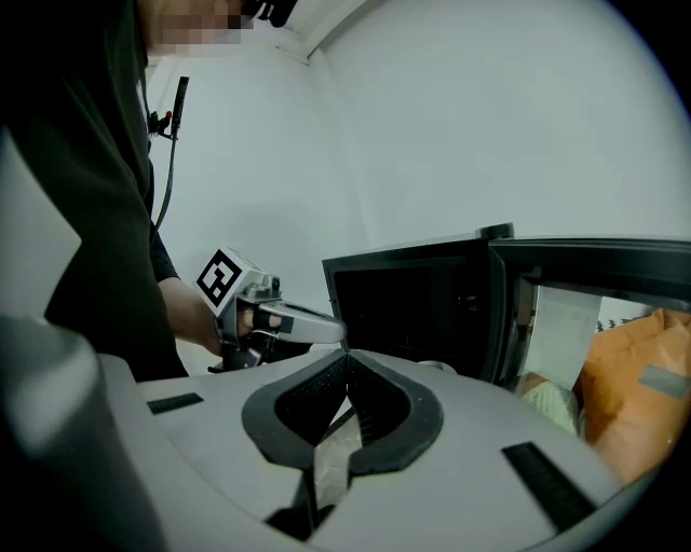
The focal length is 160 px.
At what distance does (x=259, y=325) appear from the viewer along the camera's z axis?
16.7 centimetres

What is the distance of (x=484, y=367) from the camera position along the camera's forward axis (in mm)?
142

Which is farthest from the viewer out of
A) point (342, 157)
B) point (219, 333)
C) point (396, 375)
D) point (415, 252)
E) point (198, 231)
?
point (342, 157)

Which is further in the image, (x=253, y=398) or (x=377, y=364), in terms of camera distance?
(x=377, y=364)

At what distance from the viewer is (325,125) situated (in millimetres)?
820

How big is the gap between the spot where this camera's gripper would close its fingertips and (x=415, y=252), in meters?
0.20

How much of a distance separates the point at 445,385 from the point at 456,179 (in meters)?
0.77

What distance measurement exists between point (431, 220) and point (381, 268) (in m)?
0.52

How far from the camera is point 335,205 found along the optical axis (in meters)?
0.85

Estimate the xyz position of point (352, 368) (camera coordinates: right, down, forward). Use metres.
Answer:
(0.003, 0.060, 0.095)

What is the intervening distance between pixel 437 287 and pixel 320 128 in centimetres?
107.8

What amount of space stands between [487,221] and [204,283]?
838mm

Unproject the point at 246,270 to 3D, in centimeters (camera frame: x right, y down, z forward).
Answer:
(-11.0, -0.3, 16.3)

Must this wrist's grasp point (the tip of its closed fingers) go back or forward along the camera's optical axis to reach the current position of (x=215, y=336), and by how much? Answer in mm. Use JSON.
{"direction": "forward", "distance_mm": 66}

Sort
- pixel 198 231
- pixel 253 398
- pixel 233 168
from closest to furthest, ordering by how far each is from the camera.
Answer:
pixel 253 398, pixel 198 231, pixel 233 168

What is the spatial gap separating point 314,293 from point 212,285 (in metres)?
0.60

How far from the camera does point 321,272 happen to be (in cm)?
78.1

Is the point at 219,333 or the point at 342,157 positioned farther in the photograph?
the point at 342,157

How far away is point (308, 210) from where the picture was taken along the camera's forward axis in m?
0.74

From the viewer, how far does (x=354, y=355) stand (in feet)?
0.31

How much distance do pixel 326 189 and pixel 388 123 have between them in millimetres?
479

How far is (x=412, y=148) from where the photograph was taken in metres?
0.62

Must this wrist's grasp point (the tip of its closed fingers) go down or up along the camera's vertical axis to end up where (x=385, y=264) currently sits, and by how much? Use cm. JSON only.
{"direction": "up", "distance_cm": 6.8}

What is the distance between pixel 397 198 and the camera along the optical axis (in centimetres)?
72.5

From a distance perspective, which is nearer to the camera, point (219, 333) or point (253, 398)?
point (253, 398)

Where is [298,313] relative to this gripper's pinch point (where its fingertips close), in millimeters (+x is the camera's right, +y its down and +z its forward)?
(-48, -7, 72)

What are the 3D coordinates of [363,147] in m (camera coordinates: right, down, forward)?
(0.088, -0.693, 0.765)
